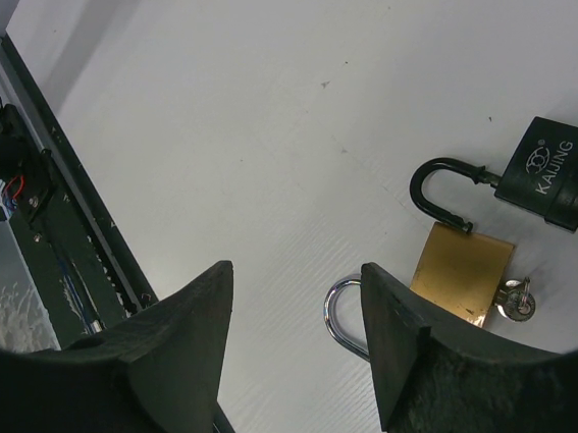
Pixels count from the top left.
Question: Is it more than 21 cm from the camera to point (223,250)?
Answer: Yes.

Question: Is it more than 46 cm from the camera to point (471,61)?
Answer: No.

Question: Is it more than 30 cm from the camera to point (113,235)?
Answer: Yes.

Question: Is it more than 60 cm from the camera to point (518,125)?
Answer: No.

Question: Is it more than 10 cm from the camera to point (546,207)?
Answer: Yes.

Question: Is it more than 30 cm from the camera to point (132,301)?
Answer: Yes.

